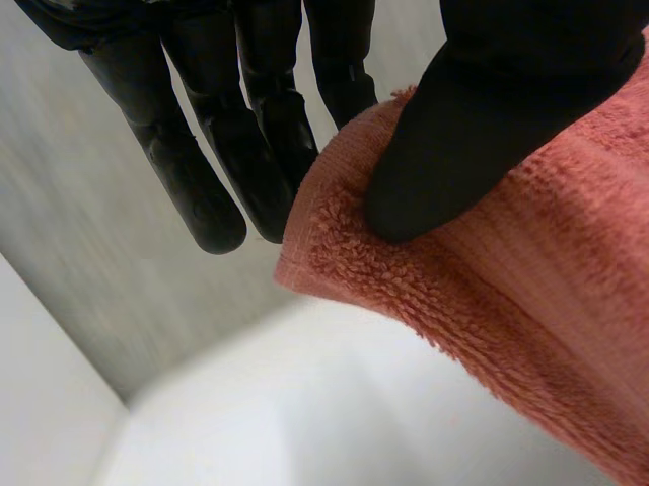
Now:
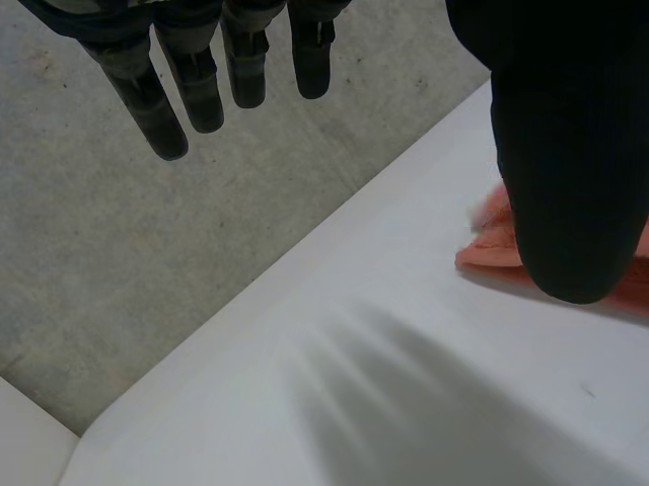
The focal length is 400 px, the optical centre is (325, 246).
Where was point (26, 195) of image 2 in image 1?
[123, 184]
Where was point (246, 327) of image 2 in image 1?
[302, 356]
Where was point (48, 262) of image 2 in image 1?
[129, 247]
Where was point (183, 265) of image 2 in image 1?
[248, 272]
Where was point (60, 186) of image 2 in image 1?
[153, 180]
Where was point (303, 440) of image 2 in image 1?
out of view
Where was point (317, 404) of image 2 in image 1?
out of view
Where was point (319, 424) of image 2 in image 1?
out of view
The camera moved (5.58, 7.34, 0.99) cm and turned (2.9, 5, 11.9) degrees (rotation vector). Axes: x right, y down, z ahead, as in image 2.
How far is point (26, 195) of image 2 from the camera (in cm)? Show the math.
Same point in image 1: (123, 184)
Lens distortion: small
With the camera's turn undone = (123, 184) rotated by (-2.9, -5, -11.9) degrees = (71, 250)
Disparity in y = 250 - 195 = 55 px
Pixels from centre = 250 - 246 = 4 px
Depth = (focal length × move down - pixels from centre × move ahead) / disparity = (400 × 7.34 - 4 × 0.99) / 55 = (2936 - 3.96) / 55 = 2932.04 / 55 = 53.3 cm
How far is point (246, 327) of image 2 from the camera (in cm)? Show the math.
Same point in image 1: (302, 356)
Lens distortion: small
With the camera's turn undone = (302, 356) rotated by (-2.9, -5, -11.9) degrees = (292, 385)
Disparity in y = 385 - 327 = 58 px
Pixels from centre = 385 - 246 = 139 px
Depth = (focal length × move down - pixels from centre × move ahead) / disparity = (400 × 7.34 - 139 × 0.99) / 58 = (2936 - 137.61) / 58 = 2798.39 / 58 = 48.2 cm
